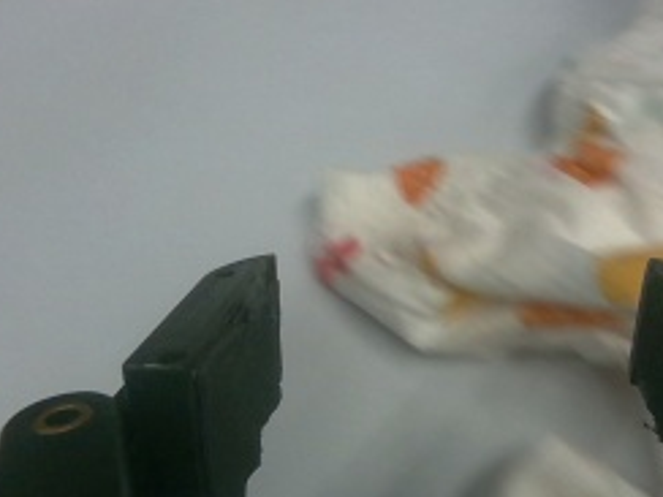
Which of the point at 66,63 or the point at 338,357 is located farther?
the point at 66,63

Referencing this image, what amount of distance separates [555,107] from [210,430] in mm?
191

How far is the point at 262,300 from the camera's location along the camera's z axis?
0.088 m

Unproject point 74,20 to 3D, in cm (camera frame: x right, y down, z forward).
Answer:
(-10.9, -9.8, 27.4)

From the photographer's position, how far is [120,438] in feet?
0.216

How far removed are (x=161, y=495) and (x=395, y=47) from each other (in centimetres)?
21.6

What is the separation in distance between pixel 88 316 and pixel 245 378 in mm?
133

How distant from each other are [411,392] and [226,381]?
0.108 m

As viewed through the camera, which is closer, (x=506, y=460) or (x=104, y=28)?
(x=506, y=460)

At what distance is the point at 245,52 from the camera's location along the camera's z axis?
25.5cm

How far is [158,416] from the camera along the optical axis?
7.0 centimetres

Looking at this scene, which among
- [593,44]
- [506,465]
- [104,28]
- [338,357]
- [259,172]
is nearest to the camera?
[506,465]

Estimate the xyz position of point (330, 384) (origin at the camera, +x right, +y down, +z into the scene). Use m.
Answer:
(0.000, 0.041, 0.177)

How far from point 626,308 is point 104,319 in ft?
0.517

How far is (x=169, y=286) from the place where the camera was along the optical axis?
7.88 inches

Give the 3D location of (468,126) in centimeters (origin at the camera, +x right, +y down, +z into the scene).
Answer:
(5.3, -4.7, 22.4)

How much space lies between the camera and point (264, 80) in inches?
9.66

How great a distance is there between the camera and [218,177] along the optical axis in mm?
221

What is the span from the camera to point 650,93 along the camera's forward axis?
0.187 metres

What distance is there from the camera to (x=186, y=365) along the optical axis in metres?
0.069

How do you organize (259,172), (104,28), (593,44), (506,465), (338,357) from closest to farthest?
(506,465) < (338,357) < (259,172) < (593,44) < (104,28)

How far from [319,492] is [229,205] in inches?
4.06
